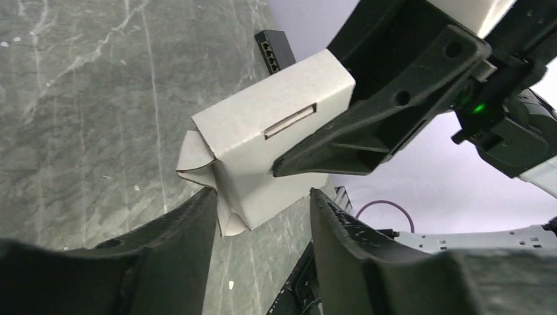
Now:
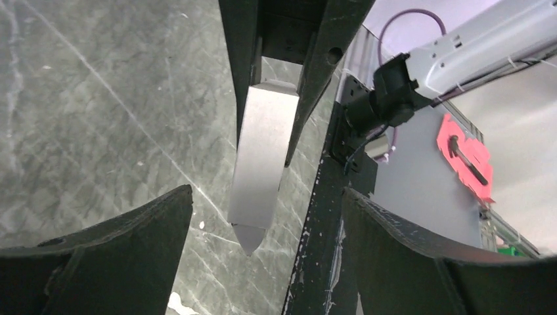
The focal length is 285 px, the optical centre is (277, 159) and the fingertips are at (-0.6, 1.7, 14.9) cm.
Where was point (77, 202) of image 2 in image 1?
[52, 184]
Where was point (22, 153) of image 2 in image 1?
[44, 106]
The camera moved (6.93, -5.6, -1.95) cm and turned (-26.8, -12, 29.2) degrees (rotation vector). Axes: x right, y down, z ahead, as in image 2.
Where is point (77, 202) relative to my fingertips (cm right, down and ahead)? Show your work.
Match in image 1: (52, 184)
Lens distortion: small
Corrected for the turn = (52, 184) rotated by (26.8, 12, -29.2) degrees = (140, 139)
Parallax in x = 140 - 77 = 63 px
Pixels from centre = 140 - 277 = -137 px
Depth = (focal length × move right - pixels from centre × move ahead) / parallax = (285 × 6.93 - (-137) × (-1.95)) / 63 = (1975.05 - 267.15) / 63 = 1707.9 / 63 = 27.1 cm
Right of the camera ≈ -19.4 cm
Down from the camera ≈ 4.2 cm
Offset = (right, down, depth) - fingertips = (-19.4, 4.2, 27.1) - (-0.6, 1.7, 14.9) = (-18.8, 2.5, 12.2) cm
If I closed now, would that point be between the fingertips? no
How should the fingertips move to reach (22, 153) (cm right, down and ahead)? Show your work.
Match in image 1: (44, 106)
Lens distortion: small
Corrected for the turn = (44, 106) rotated by (26.8, 12, -29.2) degrees = (83, 83)
Parallax in y = 83 - 153 = -70 px
Pixels from centre = 83 - 159 = -76 px
Depth = (focal length × move down - pixels from centre × move ahead) / parallax = (285 × (-5.6) - (-76) × (-1.95)) / (-70) = (-1596 - 148.2) / (-70) = -1744.2 / (-70) = 24.9 cm
Right of the camera ≈ -22.6 cm
Down from the camera ≈ -0.5 cm
Offset = (right, down, depth) - fingertips = (-22.6, -0.5, 24.9) - (-0.6, 1.7, 14.9) = (-22.0, -2.2, 10.0) cm
If I closed now, would that point be between the fingertips? no
